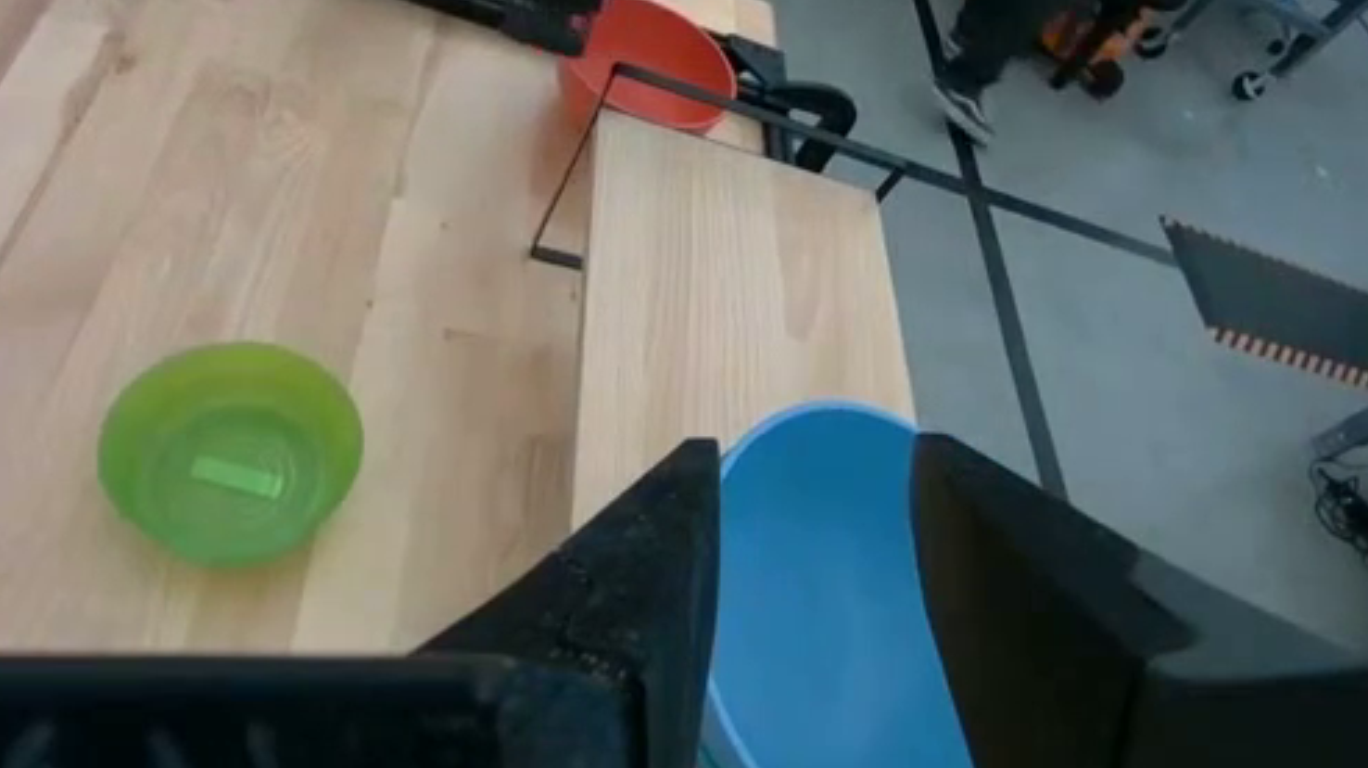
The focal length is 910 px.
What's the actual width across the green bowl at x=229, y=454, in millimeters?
Roughly 114mm.
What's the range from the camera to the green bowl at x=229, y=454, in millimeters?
Roughly 482mm.
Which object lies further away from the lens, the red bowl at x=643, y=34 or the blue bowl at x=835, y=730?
The red bowl.
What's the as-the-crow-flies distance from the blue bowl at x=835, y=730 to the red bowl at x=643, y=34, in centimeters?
Roughly 58.2cm.
